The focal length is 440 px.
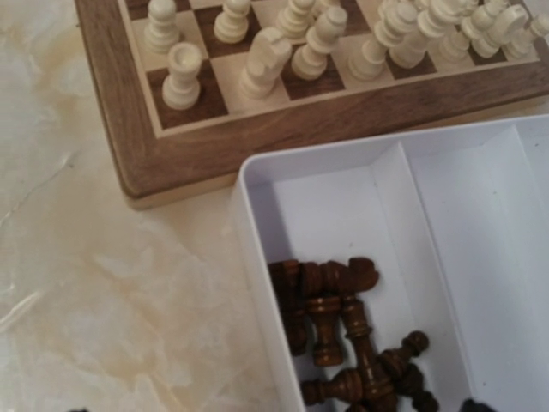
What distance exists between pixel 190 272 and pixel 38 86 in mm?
120

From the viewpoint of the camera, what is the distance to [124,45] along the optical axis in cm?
18.9

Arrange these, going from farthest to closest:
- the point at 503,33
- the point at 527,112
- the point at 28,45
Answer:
1. the point at 527,112
2. the point at 503,33
3. the point at 28,45

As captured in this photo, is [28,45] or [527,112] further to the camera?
[527,112]

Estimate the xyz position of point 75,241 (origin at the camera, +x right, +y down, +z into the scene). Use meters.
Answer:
(-0.087, 0.016, 0.186)

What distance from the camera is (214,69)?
0.642ft

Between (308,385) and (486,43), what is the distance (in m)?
0.215

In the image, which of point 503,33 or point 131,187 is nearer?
point 131,187

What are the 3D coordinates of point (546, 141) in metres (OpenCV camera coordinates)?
(0.190, -0.045, 0.270)

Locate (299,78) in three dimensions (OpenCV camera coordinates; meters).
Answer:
(0.014, -0.062, 0.206)

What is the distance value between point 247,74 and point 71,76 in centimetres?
9.2

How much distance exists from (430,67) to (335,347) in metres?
0.157

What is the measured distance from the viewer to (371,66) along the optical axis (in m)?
0.210

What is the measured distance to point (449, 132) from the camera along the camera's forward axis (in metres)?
0.212

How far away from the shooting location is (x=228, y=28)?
7.71 inches

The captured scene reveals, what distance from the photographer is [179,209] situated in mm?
201

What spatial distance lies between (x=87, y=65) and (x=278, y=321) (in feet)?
0.514

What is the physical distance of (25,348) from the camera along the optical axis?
169 mm

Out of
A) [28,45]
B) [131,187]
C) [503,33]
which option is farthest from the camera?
[503,33]

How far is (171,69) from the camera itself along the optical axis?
0.165 meters

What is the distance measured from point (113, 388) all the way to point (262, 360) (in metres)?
0.067

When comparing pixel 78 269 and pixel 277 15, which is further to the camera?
pixel 277 15

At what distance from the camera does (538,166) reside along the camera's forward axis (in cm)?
26.1
